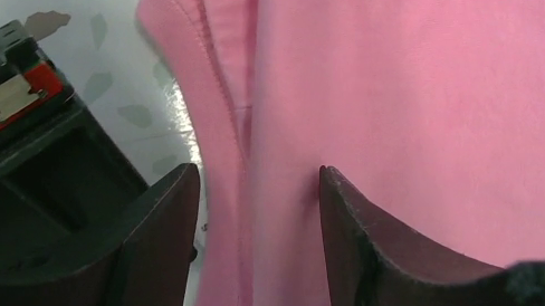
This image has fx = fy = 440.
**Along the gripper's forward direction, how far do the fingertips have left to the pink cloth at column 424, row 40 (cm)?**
The pink cloth at column 424, row 40 is 4cm ahead.

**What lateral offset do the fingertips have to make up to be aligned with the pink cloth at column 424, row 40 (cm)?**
Best guess: 6cm right.

